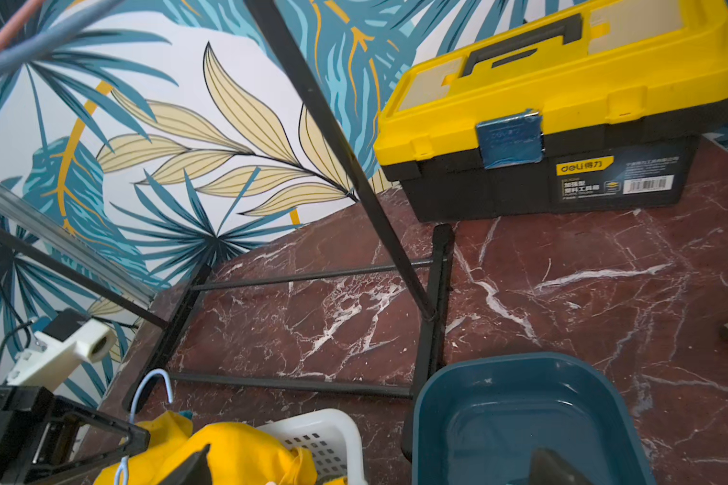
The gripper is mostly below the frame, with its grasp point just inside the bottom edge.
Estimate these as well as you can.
the yellow toolbox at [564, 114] separation from fingertips - 0.37 m
